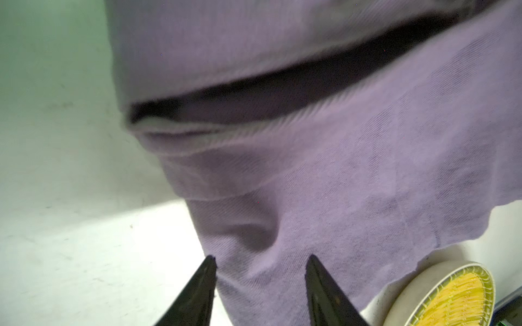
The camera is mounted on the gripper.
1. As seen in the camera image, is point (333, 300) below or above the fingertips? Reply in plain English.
Point (333, 300) appears below the fingertips in the camera image.
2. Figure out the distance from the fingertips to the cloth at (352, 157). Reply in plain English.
3.2 inches in a straight line.
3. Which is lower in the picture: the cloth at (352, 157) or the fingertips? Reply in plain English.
In the picture, the fingertips appear lower than the cloth at (352, 157).
